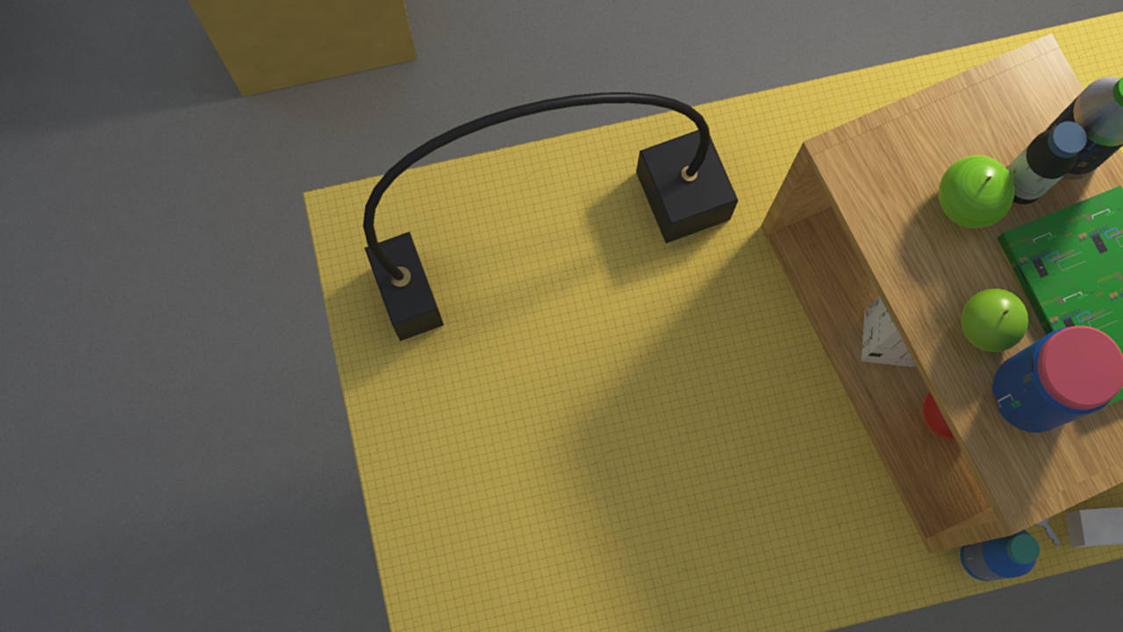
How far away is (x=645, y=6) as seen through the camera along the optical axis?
7.889ft

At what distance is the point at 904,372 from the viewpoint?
4.960 feet

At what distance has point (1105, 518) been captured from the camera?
4.751ft

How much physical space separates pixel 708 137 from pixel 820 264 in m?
0.223

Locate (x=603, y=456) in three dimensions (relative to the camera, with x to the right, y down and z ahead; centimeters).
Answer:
(4.8, 16.1, 150.3)

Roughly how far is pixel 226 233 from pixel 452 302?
88.9 centimetres

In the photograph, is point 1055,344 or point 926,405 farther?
point 926,405

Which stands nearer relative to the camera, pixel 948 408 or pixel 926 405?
pixel 948 408

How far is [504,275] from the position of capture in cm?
155.4

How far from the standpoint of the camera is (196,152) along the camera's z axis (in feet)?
7.650

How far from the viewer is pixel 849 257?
5.068ft

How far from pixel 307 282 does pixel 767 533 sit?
1086 millimetres

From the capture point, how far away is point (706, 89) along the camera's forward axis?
7.762 feet

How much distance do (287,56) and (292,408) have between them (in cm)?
60.5

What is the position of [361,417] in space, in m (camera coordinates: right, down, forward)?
(-0.233, 0.118, 1.512)

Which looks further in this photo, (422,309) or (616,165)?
(616,165)

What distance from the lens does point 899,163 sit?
1297mm
